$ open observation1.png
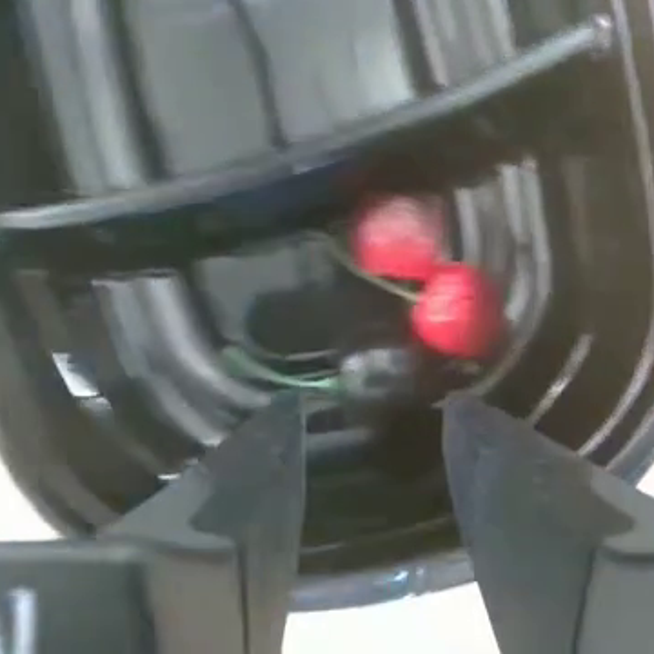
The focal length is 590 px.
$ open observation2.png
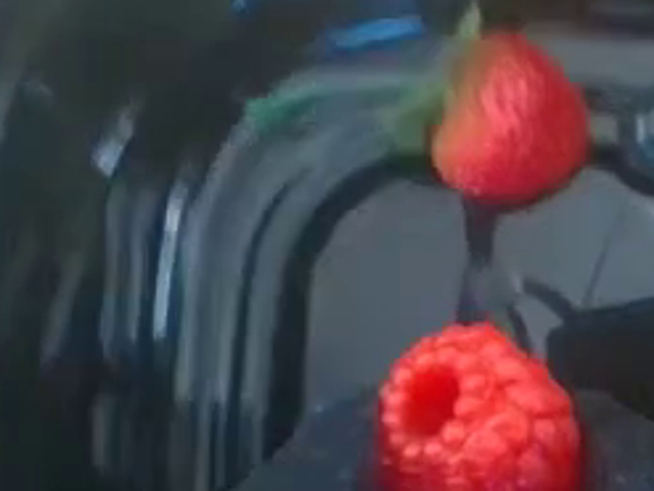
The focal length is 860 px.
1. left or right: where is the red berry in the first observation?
Right
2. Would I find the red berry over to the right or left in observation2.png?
Right
